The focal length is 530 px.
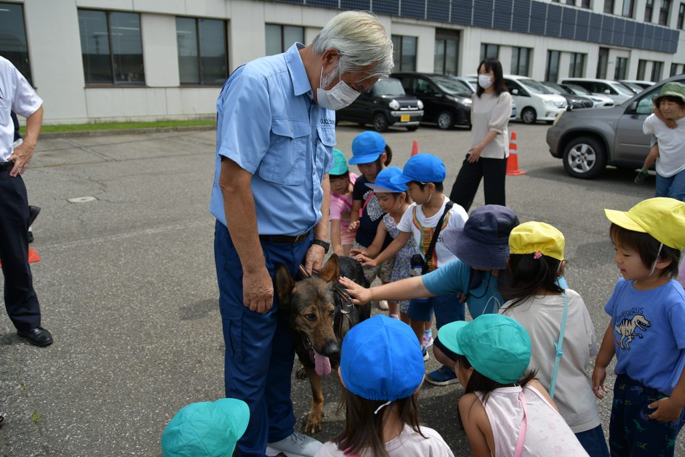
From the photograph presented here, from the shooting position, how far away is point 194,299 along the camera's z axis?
4.87 metres

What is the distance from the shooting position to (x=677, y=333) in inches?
87.9

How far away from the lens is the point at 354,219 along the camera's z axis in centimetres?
456

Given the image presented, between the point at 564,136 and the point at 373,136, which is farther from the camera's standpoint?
the point at 564,136

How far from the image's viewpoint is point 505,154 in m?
6.12

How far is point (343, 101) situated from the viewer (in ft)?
7.89

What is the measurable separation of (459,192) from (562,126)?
5663 mm

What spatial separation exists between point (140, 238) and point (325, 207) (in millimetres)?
4384

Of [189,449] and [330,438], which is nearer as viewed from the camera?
[189,449]

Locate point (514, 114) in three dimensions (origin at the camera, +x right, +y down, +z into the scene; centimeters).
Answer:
(675, -447, 2073)

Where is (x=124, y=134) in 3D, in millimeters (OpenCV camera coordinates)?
(-6642, -2848, 16031)

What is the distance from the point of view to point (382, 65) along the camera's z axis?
2.34 m

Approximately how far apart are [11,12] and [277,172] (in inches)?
695

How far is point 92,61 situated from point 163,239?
46.2 ft

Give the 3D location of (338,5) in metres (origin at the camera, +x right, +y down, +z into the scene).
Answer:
(-0.19, -9.93, 23.44)

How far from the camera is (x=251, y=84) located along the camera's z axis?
2.12 meters

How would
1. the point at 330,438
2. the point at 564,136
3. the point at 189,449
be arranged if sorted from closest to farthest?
the point at 189,449 → the point at 330,438 → the point at 564,136

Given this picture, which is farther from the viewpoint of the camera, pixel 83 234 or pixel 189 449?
pixel 83 234

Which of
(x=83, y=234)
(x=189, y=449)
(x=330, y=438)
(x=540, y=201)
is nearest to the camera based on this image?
(x=189, y=449)

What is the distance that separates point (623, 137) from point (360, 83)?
8997 millimetres

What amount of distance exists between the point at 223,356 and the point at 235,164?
226 cm

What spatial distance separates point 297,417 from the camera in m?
3.33

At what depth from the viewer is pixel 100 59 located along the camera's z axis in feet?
58.7
